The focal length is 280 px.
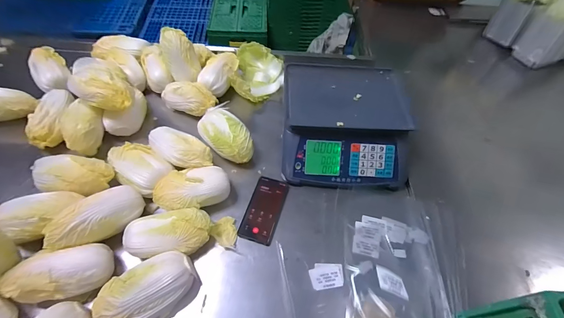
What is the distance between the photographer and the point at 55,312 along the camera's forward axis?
0.48 metres

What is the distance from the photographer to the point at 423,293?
0.60 m

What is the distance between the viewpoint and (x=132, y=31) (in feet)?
7.69

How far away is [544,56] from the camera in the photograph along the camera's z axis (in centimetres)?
111.4

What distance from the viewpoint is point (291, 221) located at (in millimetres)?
680

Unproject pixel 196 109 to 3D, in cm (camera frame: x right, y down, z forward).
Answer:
(-25.0, -14.4, 82.5)

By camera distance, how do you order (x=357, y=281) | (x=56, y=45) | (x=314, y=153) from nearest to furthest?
(x=357, y=281) → (x=314, y=153) → (x=56, y=45)

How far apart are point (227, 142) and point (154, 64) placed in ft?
1.29

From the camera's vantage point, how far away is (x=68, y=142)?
2.256 ft

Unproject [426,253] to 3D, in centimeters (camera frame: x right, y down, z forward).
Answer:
(33.0, 21.7, 65.5)

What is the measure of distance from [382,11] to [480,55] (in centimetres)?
48.7

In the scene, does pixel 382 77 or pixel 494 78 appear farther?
pixel 494 78

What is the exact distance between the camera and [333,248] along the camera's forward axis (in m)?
0.65

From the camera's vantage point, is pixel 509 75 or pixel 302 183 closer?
pixel 302 183

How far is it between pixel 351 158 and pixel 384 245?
221 millimetres

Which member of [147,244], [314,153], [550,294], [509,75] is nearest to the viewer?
[550,294]

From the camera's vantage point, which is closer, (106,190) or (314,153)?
(106,190)

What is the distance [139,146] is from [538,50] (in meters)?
1.44

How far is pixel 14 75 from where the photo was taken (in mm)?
966

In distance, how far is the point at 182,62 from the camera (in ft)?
2.80

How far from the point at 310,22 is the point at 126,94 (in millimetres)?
1780

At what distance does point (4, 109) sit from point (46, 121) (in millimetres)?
138

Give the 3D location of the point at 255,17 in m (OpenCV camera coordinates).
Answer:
(-0.193, -1.027, 2.091)
